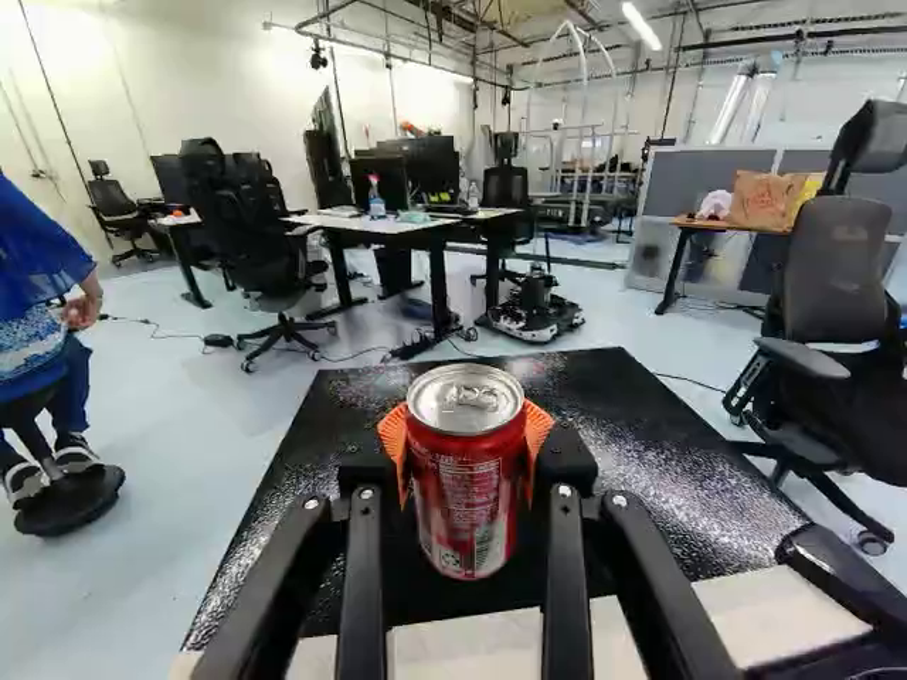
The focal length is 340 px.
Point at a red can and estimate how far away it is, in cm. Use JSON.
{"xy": [465, 489], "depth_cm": 14.8}
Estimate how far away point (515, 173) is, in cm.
240.1
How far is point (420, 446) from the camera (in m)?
0.146
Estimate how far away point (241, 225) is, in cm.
161.9
